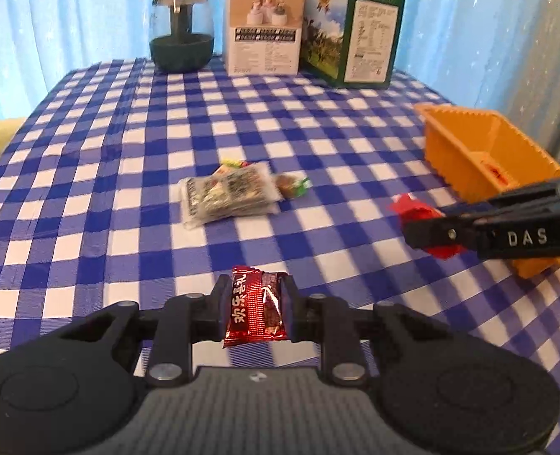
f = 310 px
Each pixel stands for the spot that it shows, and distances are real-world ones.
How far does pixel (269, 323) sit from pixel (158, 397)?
~9 cm

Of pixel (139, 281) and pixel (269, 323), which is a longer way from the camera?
pixel (139, 281)

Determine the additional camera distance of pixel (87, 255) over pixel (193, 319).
~14 cm

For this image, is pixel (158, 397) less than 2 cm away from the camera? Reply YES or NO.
NO

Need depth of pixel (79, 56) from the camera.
~72 cm

